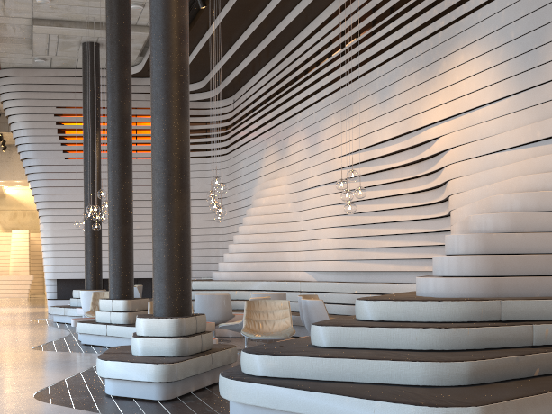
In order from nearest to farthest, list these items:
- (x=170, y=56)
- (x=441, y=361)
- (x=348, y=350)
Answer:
(x=441, y=361)
(x=348, y=350)
(x=170, y=56)

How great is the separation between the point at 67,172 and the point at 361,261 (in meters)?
10.2

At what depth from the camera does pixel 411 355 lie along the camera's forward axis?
217 inches

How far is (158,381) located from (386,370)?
232cm

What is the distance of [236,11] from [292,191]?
11.1 ft

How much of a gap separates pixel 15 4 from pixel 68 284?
26.3 feet

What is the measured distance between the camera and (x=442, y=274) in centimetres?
669

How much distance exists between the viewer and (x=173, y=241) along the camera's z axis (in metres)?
7.48

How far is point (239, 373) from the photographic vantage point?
5948mm

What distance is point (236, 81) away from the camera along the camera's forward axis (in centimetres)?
1843

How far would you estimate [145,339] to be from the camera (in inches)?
285

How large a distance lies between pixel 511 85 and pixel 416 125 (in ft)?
6.66

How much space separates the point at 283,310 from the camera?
32.1ft

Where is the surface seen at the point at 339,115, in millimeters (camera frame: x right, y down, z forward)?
(991, -1414, 12616)

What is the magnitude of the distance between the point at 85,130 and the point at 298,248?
5.73 meters

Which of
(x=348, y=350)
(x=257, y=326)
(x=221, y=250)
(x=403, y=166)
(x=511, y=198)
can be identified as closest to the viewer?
(x=348, y=350)

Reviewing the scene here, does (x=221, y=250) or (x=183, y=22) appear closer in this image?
(x=183, y=22)

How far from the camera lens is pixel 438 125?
968 centimetres

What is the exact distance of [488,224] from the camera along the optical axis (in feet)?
22.7

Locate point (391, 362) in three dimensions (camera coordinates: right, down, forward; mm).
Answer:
(771, 1041, 5293)

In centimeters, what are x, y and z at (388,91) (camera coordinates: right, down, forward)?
(151, -155, 1095)

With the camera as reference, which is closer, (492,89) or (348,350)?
(348,350)

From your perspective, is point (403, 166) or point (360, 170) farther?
point (360, 170)
